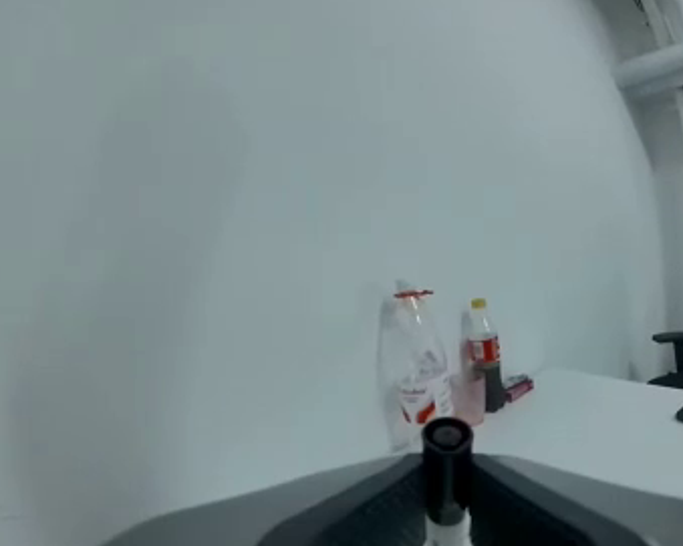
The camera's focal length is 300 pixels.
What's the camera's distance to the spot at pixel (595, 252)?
29 inches

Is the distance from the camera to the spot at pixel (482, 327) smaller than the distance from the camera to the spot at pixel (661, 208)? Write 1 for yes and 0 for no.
1

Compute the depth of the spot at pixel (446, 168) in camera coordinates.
21 inches

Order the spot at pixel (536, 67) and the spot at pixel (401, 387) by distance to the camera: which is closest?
The spot at pixel (401, 387)

